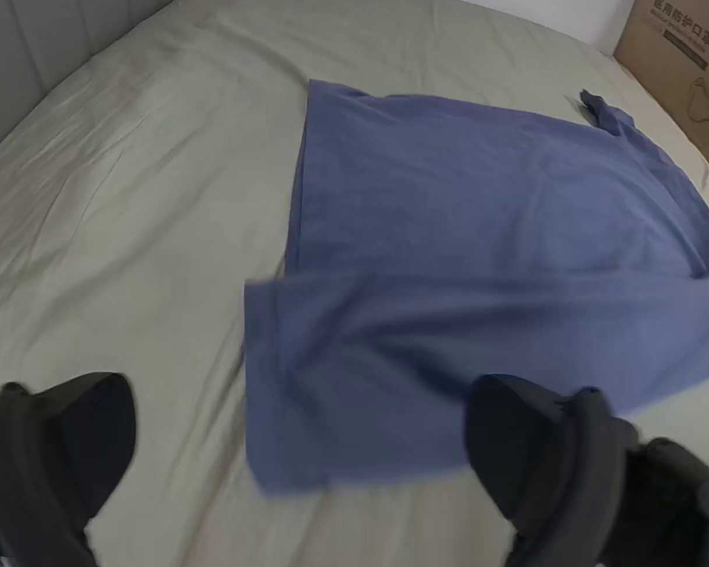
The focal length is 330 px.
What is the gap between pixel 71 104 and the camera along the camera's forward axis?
27.9 cm

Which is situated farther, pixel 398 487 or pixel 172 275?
pixel 172 275

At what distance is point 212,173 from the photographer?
0.823ft

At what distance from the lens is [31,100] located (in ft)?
0.872

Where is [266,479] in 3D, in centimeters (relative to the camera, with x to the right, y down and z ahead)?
(-4.3, 11.0, 16.0)

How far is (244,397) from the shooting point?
7.09 inches

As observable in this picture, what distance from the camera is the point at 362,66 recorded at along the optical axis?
371 millimetres

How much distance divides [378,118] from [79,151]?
32.6 cm

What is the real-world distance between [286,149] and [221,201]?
8.1cm

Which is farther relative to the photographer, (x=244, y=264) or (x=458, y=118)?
(x=458, y=118)

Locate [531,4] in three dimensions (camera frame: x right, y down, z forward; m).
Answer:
(0.606, -0.815, 0.685)

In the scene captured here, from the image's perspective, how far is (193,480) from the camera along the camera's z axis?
0.152 meters

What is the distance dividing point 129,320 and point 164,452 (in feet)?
0.293

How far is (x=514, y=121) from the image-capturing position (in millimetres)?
358

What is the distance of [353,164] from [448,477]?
0.821 feet

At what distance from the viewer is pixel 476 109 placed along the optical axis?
35.3 cm

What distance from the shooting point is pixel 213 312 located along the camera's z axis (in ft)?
0.655

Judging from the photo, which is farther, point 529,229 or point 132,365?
point 529,229

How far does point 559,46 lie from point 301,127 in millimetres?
832

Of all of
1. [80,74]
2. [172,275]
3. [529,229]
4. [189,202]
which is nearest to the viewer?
[172,275]

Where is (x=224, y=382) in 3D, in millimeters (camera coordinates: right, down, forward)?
(-74, 61, 182)

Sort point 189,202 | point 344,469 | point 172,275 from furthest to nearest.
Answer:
point 189,202 > point 172,275 > point 344,469

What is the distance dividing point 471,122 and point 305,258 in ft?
0.871
